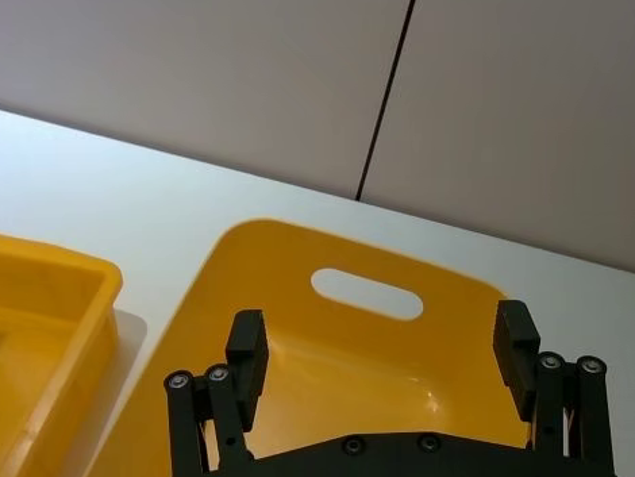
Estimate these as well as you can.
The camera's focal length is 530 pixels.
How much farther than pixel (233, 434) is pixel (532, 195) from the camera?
0.35 m, approximately.
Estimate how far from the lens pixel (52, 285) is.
About 0.37 m.
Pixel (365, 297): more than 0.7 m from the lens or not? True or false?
false
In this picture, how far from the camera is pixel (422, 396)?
0.40 m.
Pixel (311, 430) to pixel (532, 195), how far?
Close to 0.30 m.
